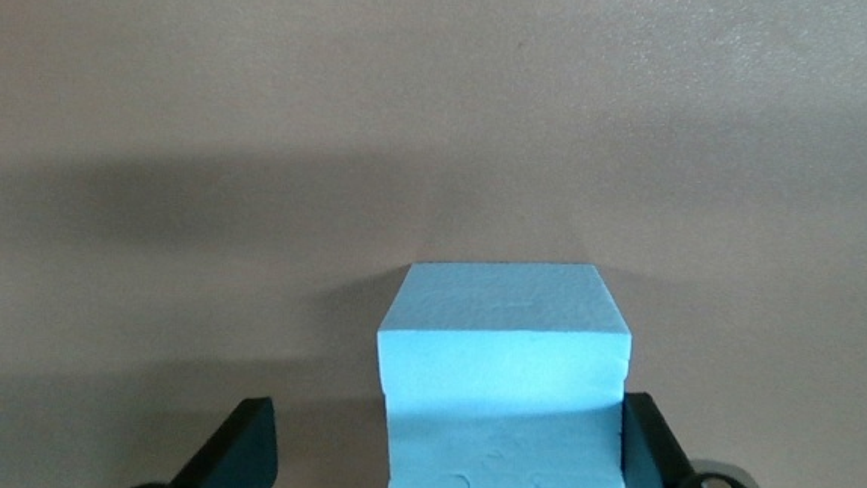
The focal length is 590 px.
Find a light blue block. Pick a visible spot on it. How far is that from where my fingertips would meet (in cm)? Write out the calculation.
Where the fingertips would meet: pixel (448, 405), depth ~ 16.4 cm
Light blue block: pixel (505, 357), depth ~ 13.9 cm
Ahead = object depth - fingertip depth = 13.9 - 16.4 = -2.5 cm
Right of the fingertips ~ 1.5 cm
Down from the fingertips ~ -2.0 cm
Distance = sqrt(ahead**2 + right**2 + down**2) = sqrt((-2.5)**2 + 1.5**2 + (-2.0)**2) = 3.5 cm
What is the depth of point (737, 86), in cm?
18.5
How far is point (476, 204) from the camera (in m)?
0.192
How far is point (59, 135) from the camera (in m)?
0.190
